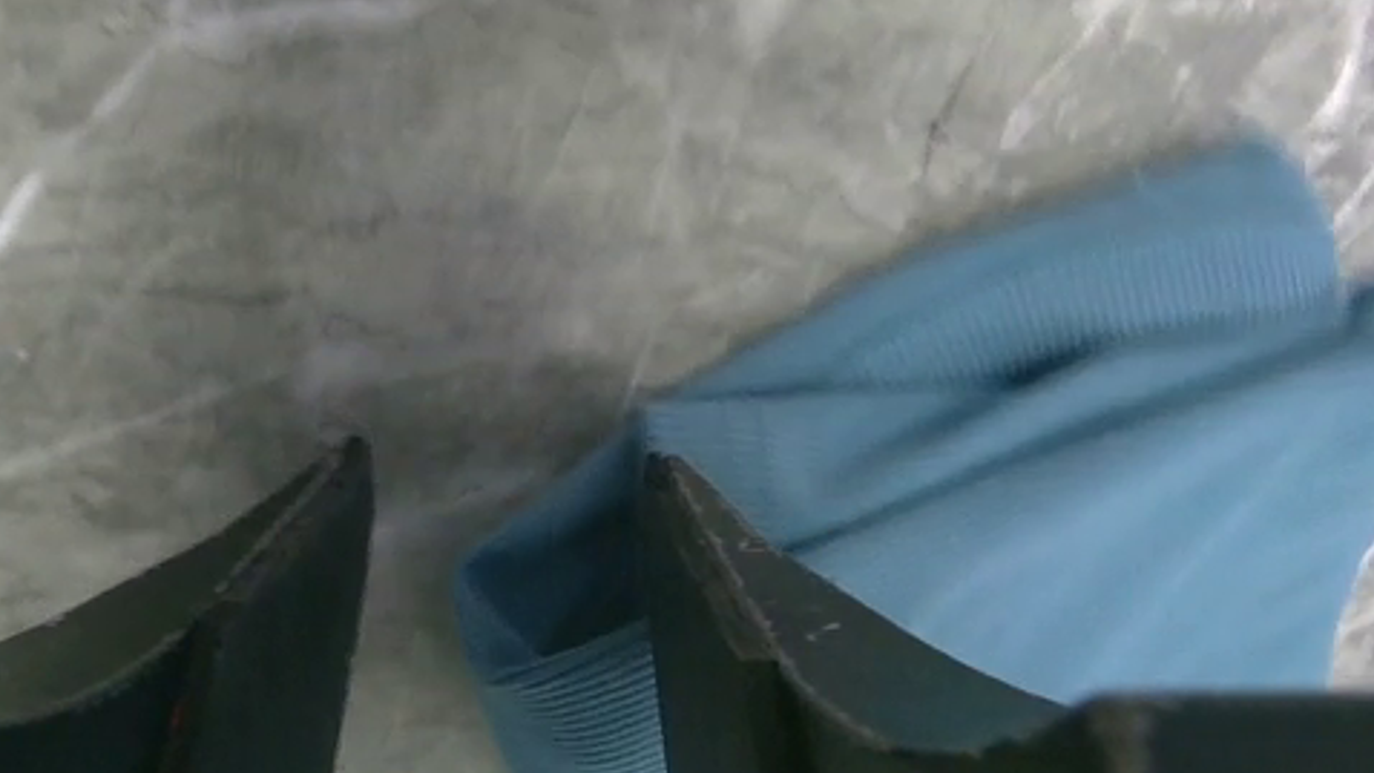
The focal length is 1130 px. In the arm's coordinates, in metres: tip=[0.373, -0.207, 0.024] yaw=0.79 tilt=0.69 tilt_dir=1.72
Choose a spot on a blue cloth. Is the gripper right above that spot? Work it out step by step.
Blue cloth: pixel (1110, 435)
Spot straight below the gripper: (472, 442)
Gap right in the picture ≈ 0.114 m
Gap up in the picture ≈ -0.015 m
Picture right, in the arm's axes = (cos(yaw), sin(yaw)) = (cos(0.79), sin(0.79)) = (0.704, 0.710)
Picture up, in the arm's axes = (-sin(yaw), cos(yaw)) = (-0.710, 0.704)
Move = gap right × picture right + gap up × picture up = 0.114 × (0.704, 0.710) + (-0.015) × (-0.710, 0.704) = (0.091, 0.070) m
Target = tip + move = (0.373, -0.207) + (0.091, 0.070) = (0.464, -0.137) m
Distance to move = √(0.091² + 0.070²) = 0.115 m
Lined up (within 0.02 m)? 0.115 ≥ 0.02, so no
